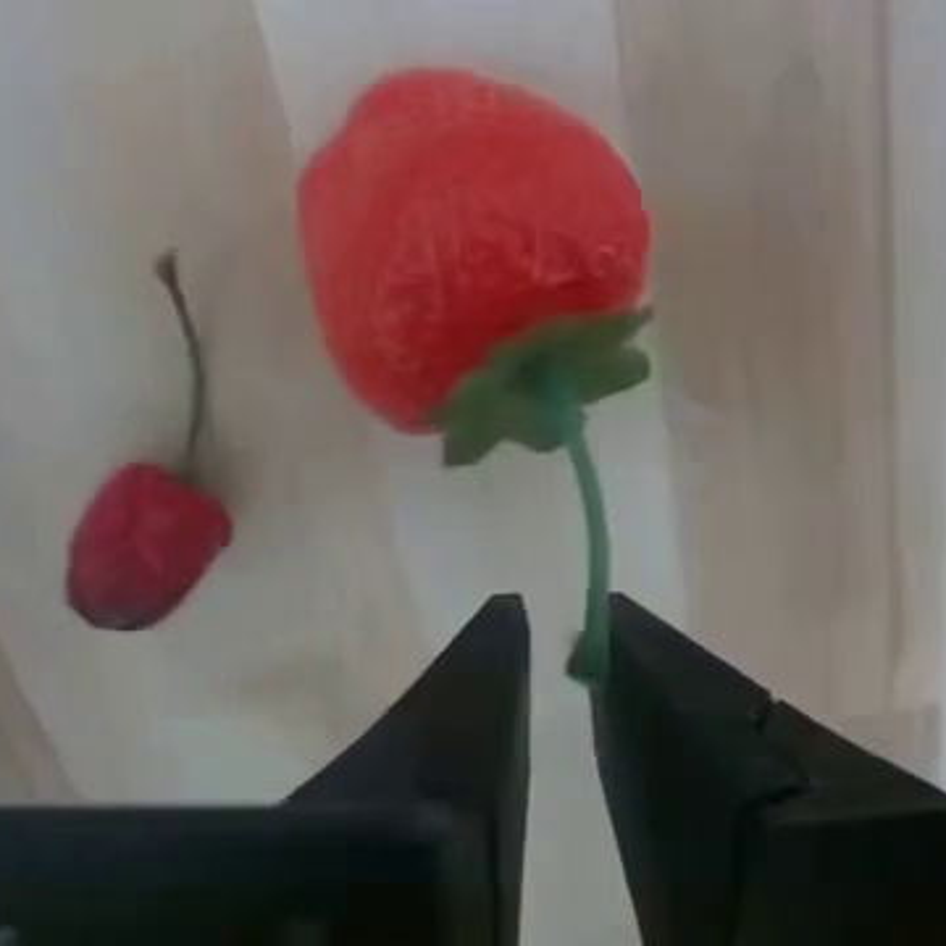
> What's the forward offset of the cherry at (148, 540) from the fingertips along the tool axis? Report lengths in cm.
about 0.8 cm
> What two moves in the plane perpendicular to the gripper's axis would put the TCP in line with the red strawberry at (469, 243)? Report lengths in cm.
left 1.1 cm and up 4.8 cm
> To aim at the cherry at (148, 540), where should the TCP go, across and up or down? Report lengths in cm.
left 5.4 cm and up 0.8 cm
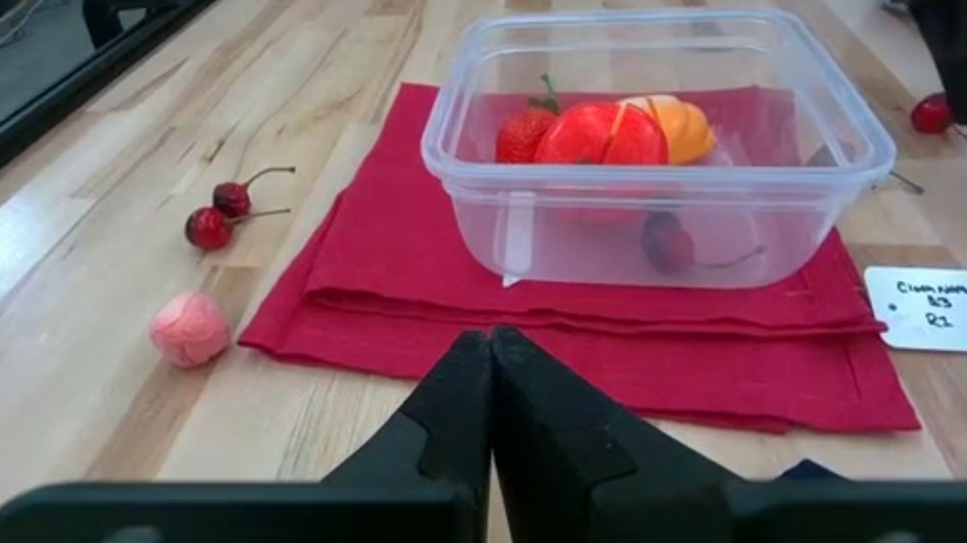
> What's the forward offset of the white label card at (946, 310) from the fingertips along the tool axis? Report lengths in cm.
about 13.7 cm
